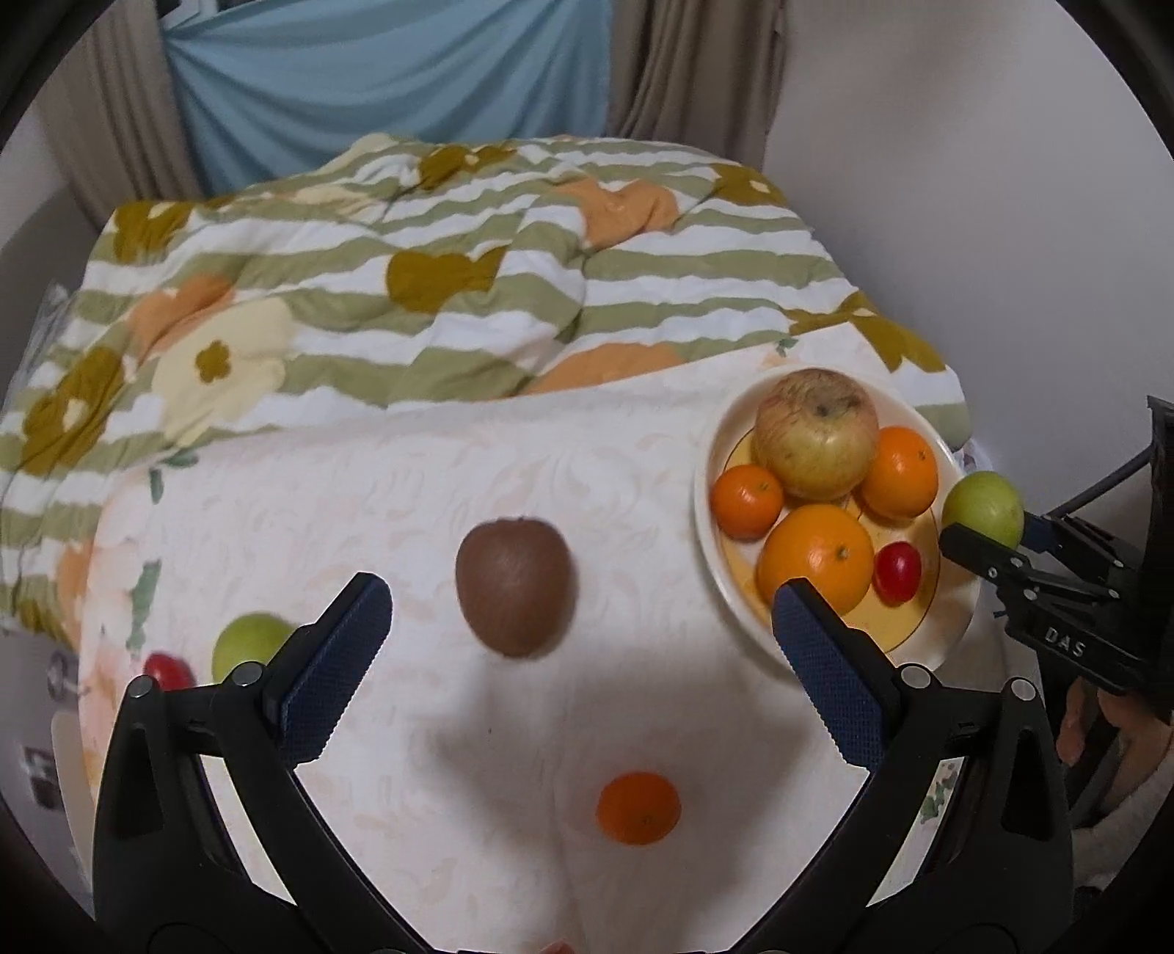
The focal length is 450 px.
Q: How broad is the kiwi?
[A] 2.8 cm
[B] 1.5 cm
[C] 5.1 cm
[D] 0.8 cm
A: C
